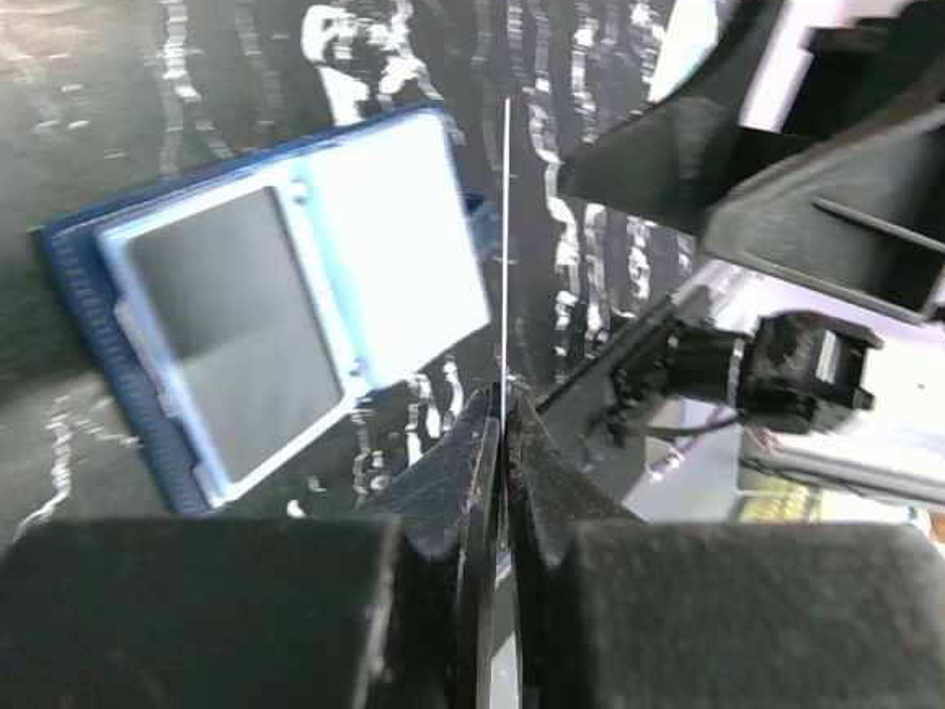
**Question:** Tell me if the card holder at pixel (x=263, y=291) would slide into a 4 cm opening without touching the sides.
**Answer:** No.

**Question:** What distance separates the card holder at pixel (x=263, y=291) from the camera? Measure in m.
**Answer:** 0.208

